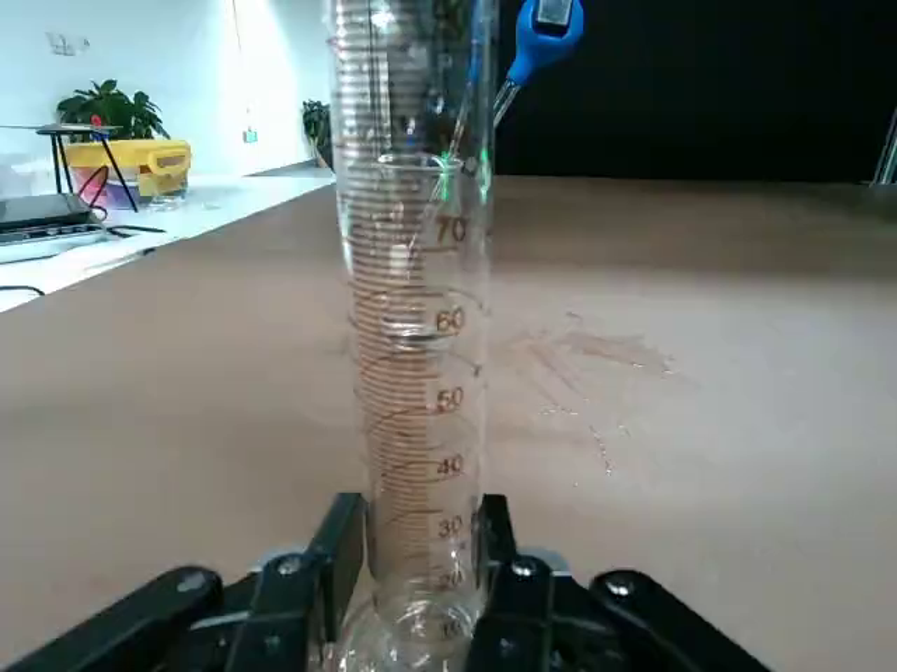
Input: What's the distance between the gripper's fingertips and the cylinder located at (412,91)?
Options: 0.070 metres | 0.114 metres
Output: 0.114 metres
